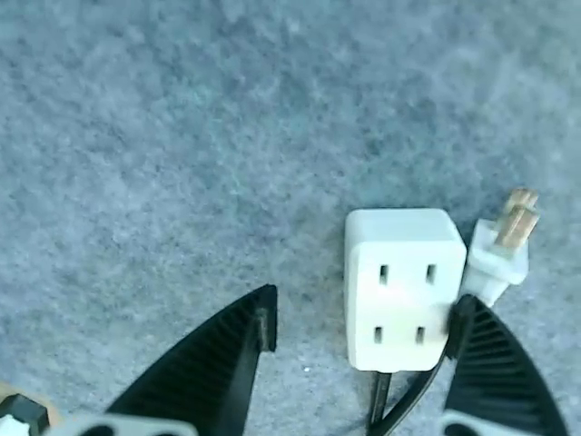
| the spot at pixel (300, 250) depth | 0.130 metres |
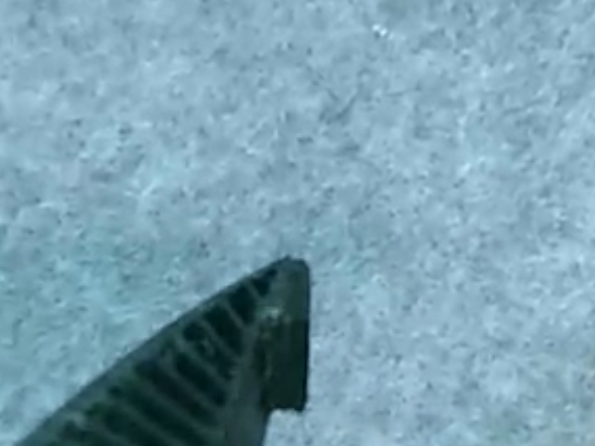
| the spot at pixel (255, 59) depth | 0.156 metres |
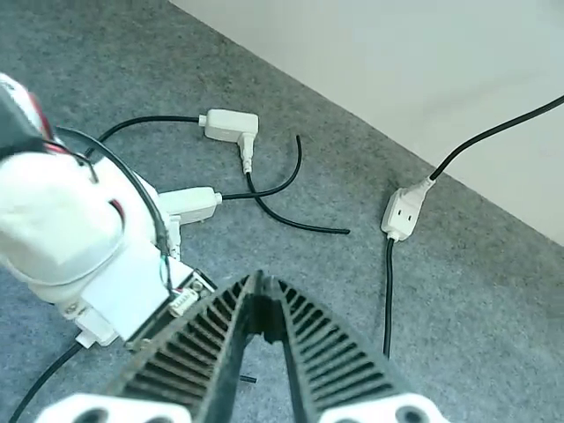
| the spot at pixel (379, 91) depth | 0.450 metres |
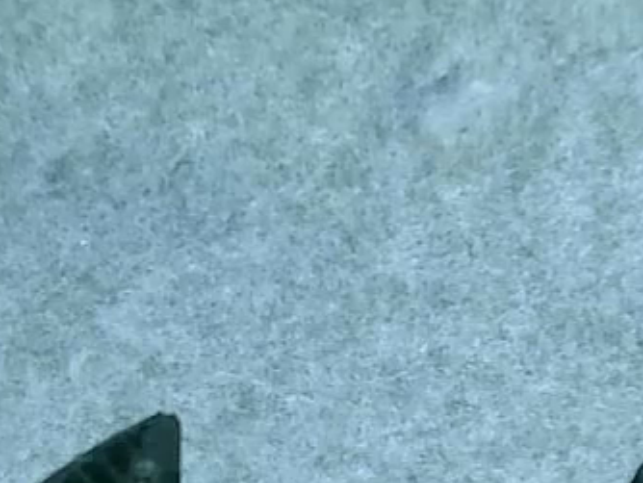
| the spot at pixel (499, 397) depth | 0.209 metres |
